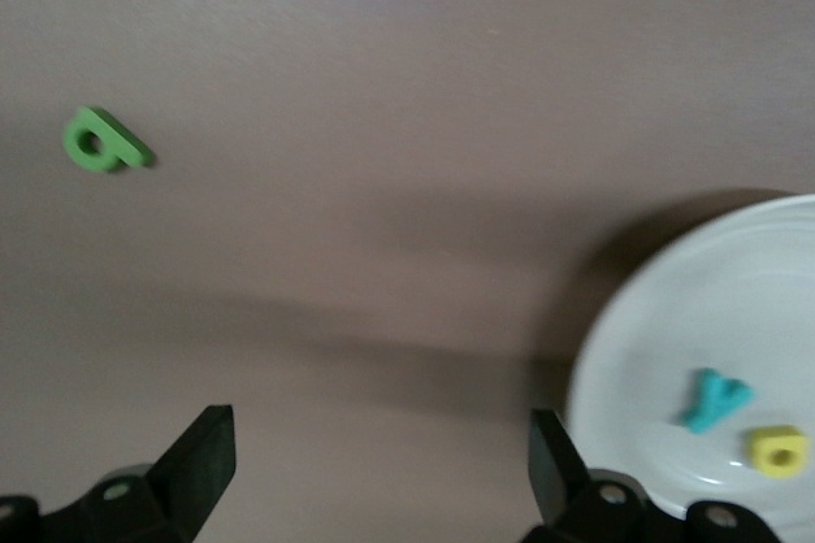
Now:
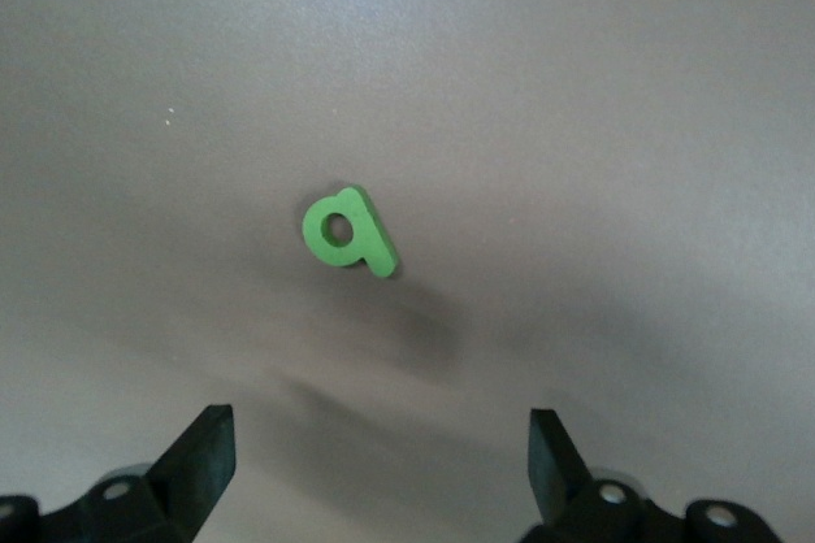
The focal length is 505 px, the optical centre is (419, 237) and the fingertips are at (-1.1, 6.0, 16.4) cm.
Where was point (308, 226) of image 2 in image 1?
[68, 146]
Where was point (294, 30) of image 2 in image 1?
out of view
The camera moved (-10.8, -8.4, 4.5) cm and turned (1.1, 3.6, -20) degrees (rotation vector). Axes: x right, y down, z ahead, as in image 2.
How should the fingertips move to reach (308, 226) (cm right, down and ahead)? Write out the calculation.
In image 1: (68, 146)
Lens distortion: small
With the camera's turn undone = (68, 146) rotated by (-1.1, -3.6, 20) degrees = (75, 28)
Shift in x = 75 - 308 = -233 px
Pixels from centre = 75 - 419 = -344 px
Depth = (focal length * move right - pixels from centre * move ahead) / shift = (505 * (-10.8) - (-344) * 4.5) / (-233) = (-5454 - (-1548)) / (-233) = -3906 / (-233) = 16.8 cm
Right of the camera = (x - centre x) * depth / focal length = (308 - 419) * 16.8 / 505 = -3.7 cm
Down from the camera = (y - centre y) * depth / focal length = (226 - 237) * 16.8 / 505 = -0.4 cm
Offset = (right, down, depth) - fingertips = (-3.7, -0.4, 16.8) - (-1.1, 6.0, 16.4) = (-2.6, -6.4, 0.4) cm
Between the fingers? no
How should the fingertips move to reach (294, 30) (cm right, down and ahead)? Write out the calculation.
In image 1: out of view, so can't triangulate
Depth: about 16.1 cm
Right of the camera = (x - centre x) * depth / focal length = (294 - 419) * 16.1 / 505 = -4.0 cm
Down from the camera = (y - centre y) * depth / focal length = (30 - 237) * 16.1 / 505 = -6.6 cm
Offset = (right, down, depth) - fingertips = (-4.0, -6.6, 16.1) - (-1.1, 6.0, 16.4) = (-2.9, -12.6, -0.3) cm
Between the fingers? no
